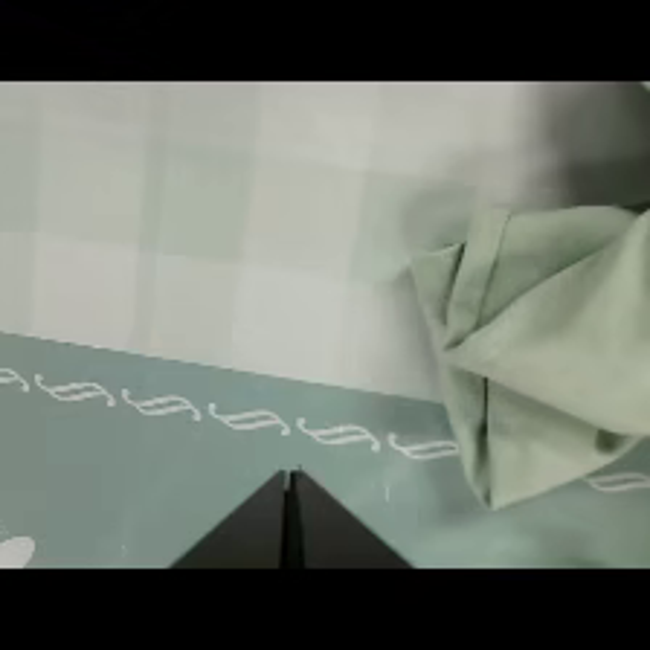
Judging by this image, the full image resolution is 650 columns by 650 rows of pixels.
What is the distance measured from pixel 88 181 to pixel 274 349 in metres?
0.10

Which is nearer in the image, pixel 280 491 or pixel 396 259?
pixel 280 491

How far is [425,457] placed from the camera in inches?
10.47

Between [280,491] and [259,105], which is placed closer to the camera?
[280,491]

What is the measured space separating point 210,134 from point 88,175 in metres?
0.05

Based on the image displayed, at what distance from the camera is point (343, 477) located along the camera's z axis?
0.892ft

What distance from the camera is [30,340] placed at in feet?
0.89

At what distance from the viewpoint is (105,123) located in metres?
0.25

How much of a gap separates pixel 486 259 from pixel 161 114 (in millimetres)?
130

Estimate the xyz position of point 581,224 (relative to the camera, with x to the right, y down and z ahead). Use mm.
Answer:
(98, -45, 219)

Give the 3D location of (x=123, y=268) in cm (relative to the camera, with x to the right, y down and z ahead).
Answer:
(-6.2, -3.6, 26.1)

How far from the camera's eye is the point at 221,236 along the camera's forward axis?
0.838 feet

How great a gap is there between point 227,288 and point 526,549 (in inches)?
6.29

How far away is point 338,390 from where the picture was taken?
0.26 meters

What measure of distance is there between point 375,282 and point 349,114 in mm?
62

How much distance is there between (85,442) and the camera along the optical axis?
0.922 ft

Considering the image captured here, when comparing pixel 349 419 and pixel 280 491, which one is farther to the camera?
pixel 349 419

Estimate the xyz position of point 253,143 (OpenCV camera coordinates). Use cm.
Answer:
(-1.1, -8.1, 24.7)

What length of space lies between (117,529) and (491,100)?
0.746 ft

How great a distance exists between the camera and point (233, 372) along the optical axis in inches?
10.50

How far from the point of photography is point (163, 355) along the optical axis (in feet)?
0.88
